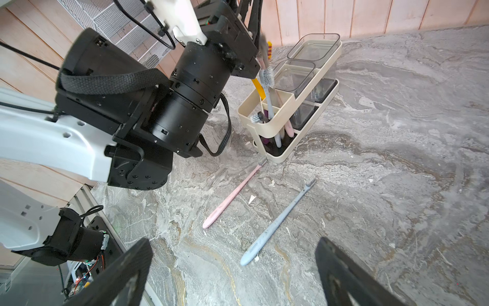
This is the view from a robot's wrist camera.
Query: In the end effector's frame, what is the left/right and up/down move toward the toothbrush at pixel column 252, row 252, in cm?
Result: 2.7 to the right, then 17.8 down
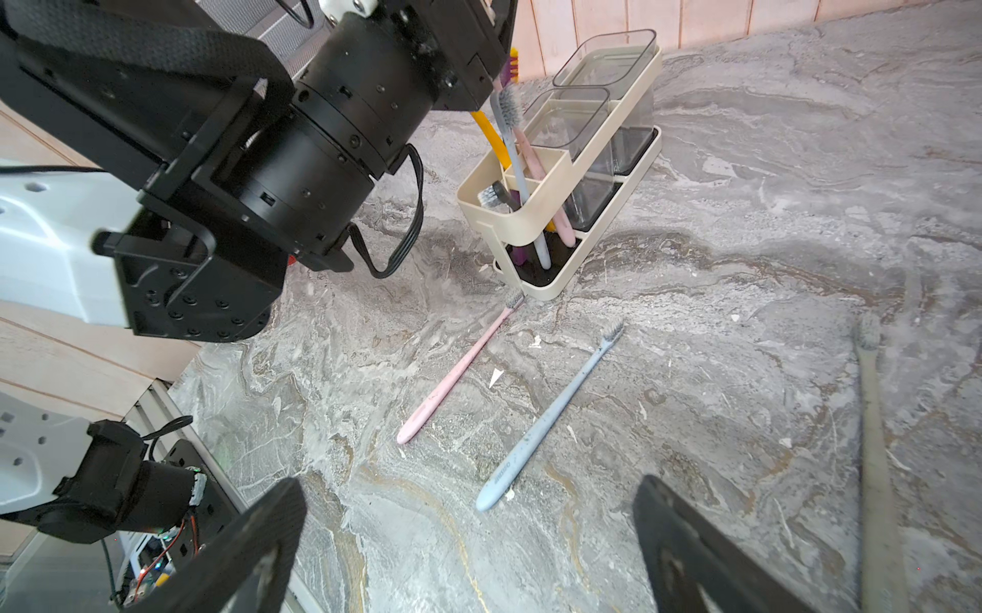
Query: In the end effector's frame, what is the left/right and up/down move toward the cream-white toothbrush holder at pixel column 595, row 135, in cm?
Result: 10.4 to the right, then 7.7 up
